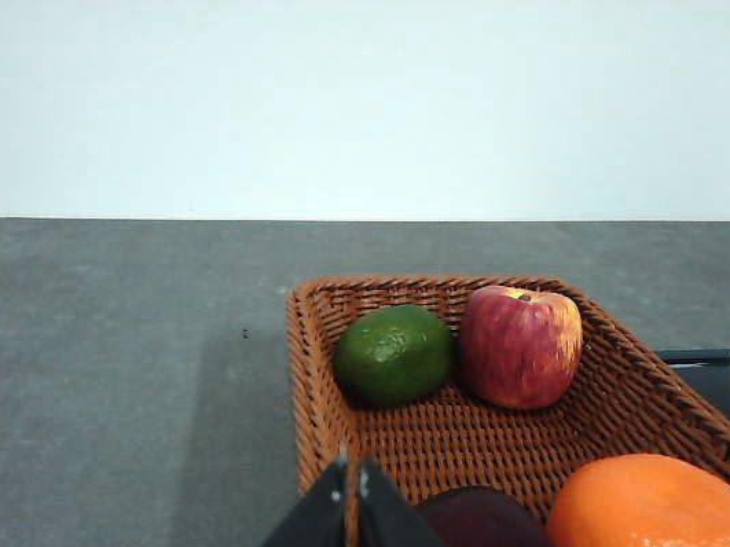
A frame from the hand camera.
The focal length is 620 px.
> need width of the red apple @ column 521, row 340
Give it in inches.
2.7in
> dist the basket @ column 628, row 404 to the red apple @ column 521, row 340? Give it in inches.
2.6in
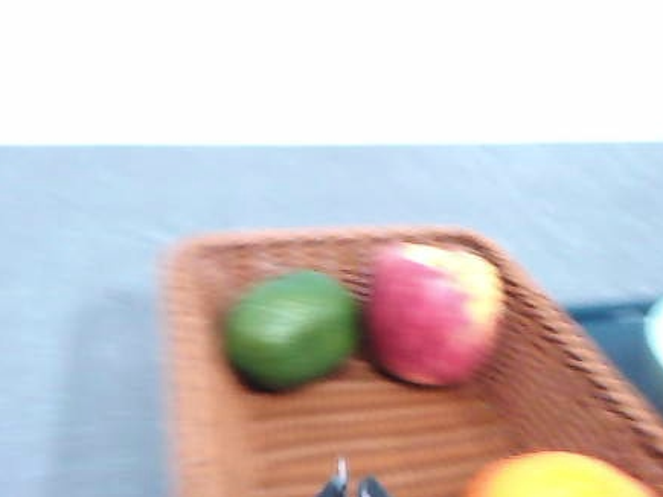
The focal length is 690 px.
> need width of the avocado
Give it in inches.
2.9in
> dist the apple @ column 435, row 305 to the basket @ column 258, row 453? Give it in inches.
4.4in
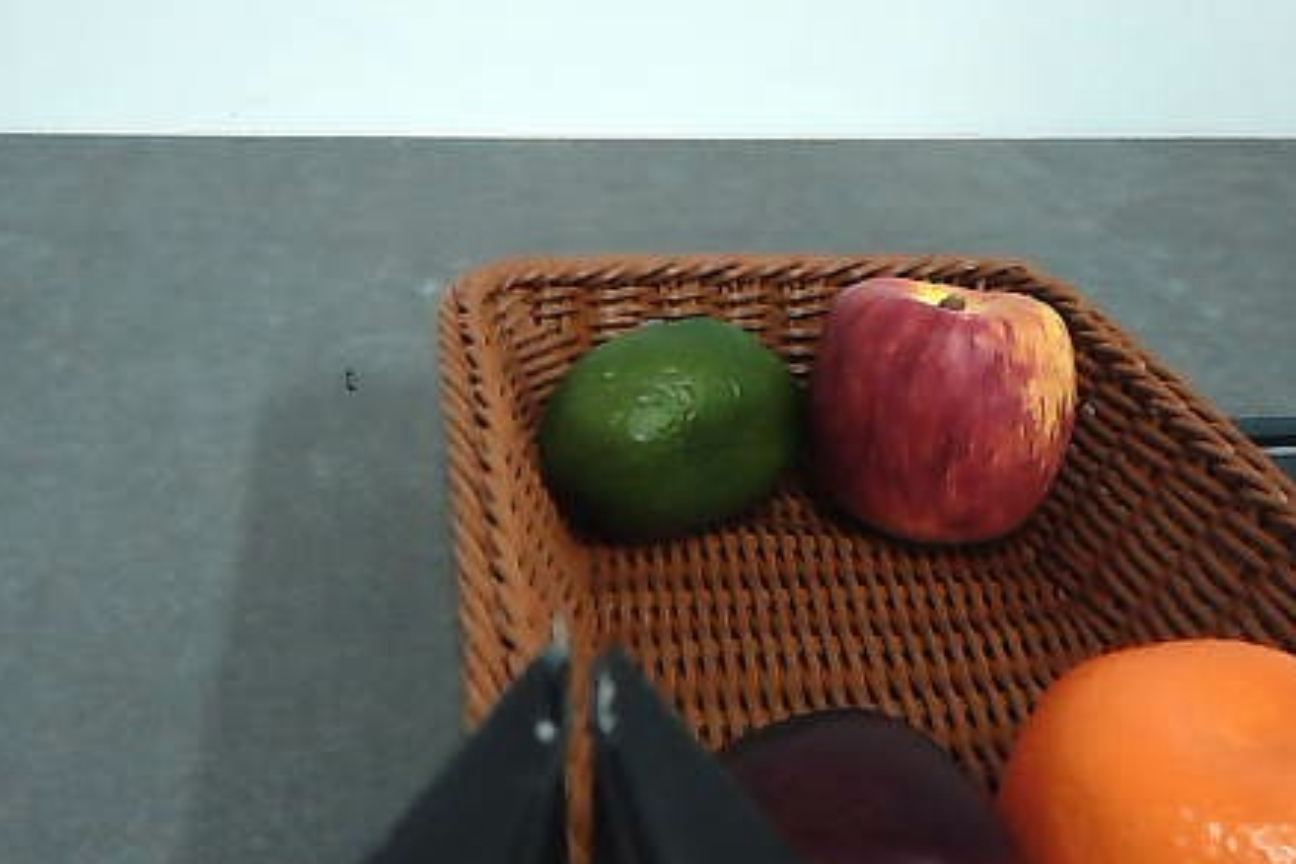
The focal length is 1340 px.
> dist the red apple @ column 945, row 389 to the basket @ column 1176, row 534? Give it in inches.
2.6in
